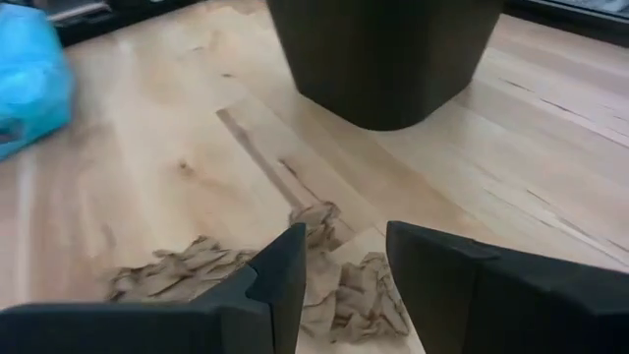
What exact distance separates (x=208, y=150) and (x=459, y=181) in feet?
0.67

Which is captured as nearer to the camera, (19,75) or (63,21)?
(19,75)

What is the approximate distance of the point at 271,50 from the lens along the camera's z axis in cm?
39.1

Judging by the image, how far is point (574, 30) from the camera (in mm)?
338

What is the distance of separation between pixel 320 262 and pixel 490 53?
11.48 inches

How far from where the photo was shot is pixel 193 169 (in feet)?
0.87

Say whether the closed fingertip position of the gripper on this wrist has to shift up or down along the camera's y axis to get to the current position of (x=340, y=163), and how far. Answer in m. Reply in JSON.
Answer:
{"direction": "up", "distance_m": 0.030}

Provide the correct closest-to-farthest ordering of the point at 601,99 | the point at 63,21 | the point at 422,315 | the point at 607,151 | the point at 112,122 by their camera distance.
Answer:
the point at 422,315 → the point at 607,151 → the point at 601,99 → the point at 112,122 → the point at 63,21

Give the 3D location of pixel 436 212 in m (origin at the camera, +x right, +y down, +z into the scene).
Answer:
(0.079, 0.022, 0.208)

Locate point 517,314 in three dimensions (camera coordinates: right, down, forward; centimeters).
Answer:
(2.8, 1.9, 4.3)

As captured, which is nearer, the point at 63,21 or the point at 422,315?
the point at 422,315

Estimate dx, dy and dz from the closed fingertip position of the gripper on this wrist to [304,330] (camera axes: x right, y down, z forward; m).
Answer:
(-0.017, 0.063, 0.060)

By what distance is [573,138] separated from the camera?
239 mm

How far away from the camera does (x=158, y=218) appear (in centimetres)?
23.3

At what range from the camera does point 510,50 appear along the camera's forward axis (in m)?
0.33

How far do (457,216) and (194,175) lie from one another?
20.0cm

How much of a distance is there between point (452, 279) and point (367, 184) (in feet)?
0.56

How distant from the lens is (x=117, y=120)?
0.33 meters

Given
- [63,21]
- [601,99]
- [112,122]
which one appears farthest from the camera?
[63,21]

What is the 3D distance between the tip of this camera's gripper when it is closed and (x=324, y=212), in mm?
105

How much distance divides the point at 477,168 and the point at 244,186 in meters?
0.17

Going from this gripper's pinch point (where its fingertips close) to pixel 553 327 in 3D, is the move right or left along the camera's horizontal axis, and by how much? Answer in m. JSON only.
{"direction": "right", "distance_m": 0.017}

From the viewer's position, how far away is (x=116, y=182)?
0.27m

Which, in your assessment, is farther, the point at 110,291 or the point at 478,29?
the point at 478,29

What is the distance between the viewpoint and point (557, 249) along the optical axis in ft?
0.60

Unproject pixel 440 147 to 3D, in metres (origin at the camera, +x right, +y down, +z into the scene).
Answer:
(0.097, -0.024, 0.248)

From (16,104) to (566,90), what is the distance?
0.50m
